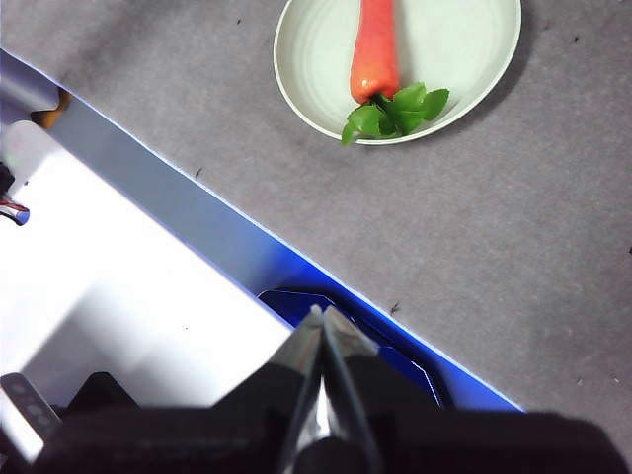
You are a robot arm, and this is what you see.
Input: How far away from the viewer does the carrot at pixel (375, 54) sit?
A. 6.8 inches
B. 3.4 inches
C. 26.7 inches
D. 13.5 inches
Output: D
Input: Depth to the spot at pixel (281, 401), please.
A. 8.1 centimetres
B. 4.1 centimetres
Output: A
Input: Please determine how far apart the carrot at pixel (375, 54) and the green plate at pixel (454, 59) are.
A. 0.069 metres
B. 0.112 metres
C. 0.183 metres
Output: A
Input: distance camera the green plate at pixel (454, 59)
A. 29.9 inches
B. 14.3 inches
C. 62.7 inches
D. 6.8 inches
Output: B
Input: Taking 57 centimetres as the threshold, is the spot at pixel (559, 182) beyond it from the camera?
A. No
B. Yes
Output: A
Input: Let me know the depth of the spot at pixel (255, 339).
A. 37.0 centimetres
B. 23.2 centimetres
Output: A
